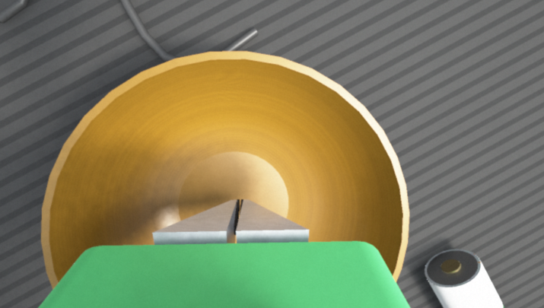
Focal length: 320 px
Query: whether the spot at pixel x=518, y=217 is farther from the viewer than the bowl seen at x=223, y=154
Result: yes
Query: From this vantage point, how far off is the battery seen at x=470, y=299? (Unit: mm) Reply in plain English.
Result: About 189 mm from the camera.
Query: What's the distance from my viewpoint to the spot at pixel x=338, y=218? (Unit: mm) Reply in plain English.
Result: Looks like 183 mm.
